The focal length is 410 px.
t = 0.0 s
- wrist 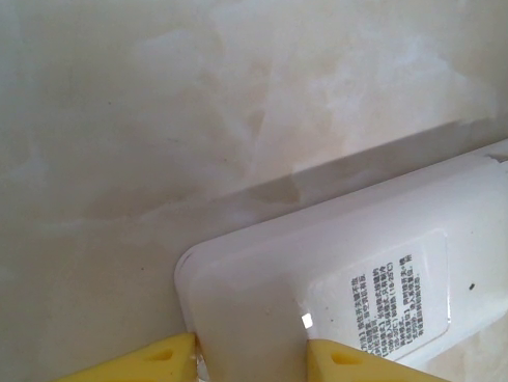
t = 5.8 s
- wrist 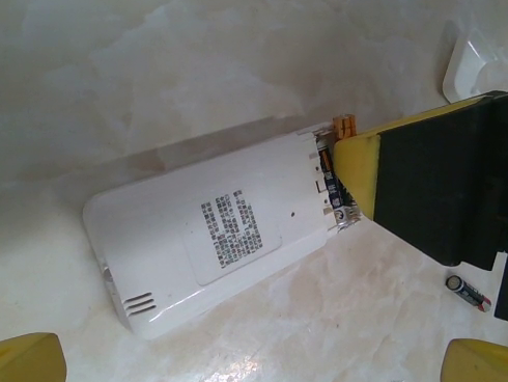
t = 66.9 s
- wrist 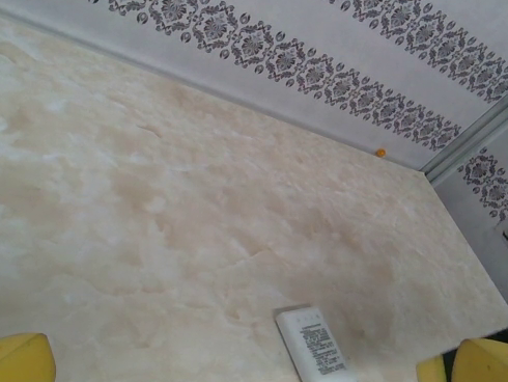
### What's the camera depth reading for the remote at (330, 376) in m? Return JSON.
{"answer_m": 0.331}

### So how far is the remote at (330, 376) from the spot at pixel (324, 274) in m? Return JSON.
{"answer_m": 0.132}

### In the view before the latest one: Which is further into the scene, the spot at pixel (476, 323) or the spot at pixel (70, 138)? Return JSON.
{"answer": "spot at pixel (476, 323)"}

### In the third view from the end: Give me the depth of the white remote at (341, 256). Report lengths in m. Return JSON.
{"answer_m": 0.092}

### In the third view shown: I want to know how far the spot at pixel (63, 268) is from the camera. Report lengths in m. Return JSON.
{"answer_m": 0.288}

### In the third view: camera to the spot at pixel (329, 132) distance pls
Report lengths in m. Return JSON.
{"answer_m": 0.743}

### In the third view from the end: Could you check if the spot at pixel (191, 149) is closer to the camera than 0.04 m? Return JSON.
{"answer": false}

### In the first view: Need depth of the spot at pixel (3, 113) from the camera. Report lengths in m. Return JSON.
{"answer_m": 0.075}

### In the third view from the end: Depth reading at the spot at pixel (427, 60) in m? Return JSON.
{"answer_m": 0.118}

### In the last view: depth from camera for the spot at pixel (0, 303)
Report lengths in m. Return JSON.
{"answer_m": 0.250}

